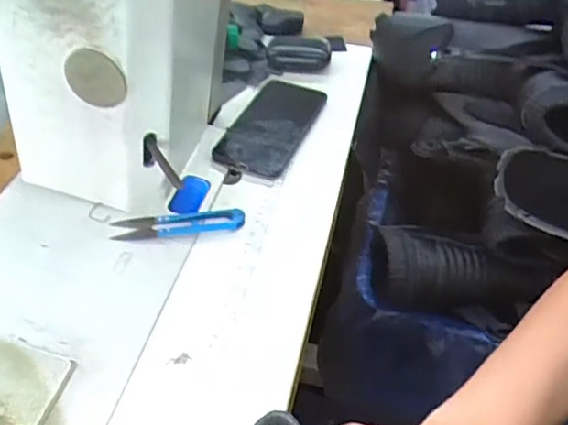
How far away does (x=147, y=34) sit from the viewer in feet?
1.287

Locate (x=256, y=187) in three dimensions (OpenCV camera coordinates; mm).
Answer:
(-28, -25, 565)

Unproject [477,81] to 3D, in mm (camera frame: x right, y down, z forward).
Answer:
(230, -155, 665)

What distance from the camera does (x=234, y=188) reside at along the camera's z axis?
0.567 meters

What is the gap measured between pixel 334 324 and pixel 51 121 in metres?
0.425

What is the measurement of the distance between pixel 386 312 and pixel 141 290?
34.1 cm

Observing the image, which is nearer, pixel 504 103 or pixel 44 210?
pixel 44 210

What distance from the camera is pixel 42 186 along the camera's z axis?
50.9 centimetres

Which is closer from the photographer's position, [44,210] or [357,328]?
[44,210]

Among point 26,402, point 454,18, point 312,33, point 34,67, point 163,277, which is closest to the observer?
point 26,402

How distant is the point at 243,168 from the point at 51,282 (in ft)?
0.736

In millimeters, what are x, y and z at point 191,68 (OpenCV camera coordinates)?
(-121, -188, 729)

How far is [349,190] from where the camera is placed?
805 mm

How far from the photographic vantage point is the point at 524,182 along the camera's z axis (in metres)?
0.576

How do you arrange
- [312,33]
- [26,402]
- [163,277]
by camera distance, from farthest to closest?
[312,33], [163,277], [26,402]

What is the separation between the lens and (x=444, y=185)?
95.7 cm

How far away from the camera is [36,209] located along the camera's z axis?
0.492 metres

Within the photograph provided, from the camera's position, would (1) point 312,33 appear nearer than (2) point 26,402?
No

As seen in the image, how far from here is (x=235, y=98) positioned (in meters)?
0.699

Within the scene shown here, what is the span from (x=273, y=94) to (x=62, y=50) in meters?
0.325

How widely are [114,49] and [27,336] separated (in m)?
0.218

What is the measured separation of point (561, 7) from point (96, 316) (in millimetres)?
604

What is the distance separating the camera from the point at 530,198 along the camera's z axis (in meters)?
0.588
